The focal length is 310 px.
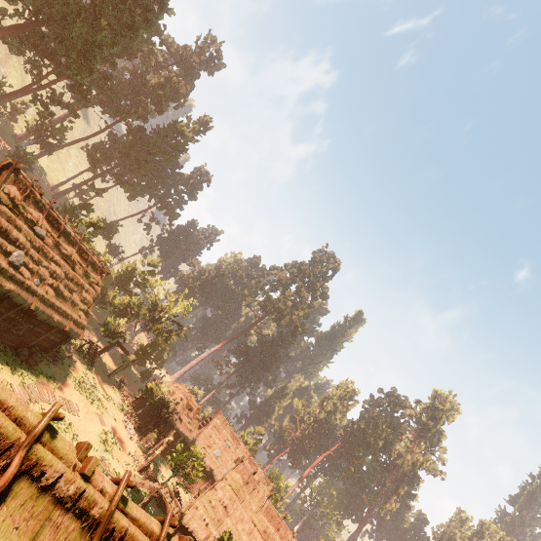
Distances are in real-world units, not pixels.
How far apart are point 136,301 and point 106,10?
35.0 metres

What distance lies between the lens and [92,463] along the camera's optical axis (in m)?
5.98

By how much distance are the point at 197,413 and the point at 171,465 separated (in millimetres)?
13383

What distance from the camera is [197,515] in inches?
830

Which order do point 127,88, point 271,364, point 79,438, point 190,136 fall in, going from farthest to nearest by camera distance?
point 271,364
point 190,136
point 127,88
point 79,438

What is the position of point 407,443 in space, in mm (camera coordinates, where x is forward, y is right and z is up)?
(80735, 34014, -43072)

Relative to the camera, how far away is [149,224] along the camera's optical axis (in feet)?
233

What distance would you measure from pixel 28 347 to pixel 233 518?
63.5ft

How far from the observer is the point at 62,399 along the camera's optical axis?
23.3m

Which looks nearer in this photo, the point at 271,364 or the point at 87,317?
the point at 87,317

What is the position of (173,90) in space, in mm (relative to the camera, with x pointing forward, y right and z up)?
(56305, -18046, 33421)

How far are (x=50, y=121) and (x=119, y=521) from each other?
5603 cm

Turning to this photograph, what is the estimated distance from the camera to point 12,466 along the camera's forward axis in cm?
485

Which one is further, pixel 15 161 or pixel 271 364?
pixel 271 364

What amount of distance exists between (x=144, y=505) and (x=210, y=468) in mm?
16739

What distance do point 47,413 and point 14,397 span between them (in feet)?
2.07

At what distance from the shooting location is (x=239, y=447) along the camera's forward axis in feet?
142

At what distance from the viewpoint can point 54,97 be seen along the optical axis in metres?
37.9

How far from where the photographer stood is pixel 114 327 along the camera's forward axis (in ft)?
119

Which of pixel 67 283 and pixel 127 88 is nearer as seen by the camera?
pixel 67 283

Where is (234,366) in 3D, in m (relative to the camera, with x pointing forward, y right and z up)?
(73.97, -8.85, -22.58)

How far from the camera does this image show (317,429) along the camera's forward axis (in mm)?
78026

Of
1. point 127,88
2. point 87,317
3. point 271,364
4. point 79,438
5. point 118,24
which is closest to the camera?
point 79,438
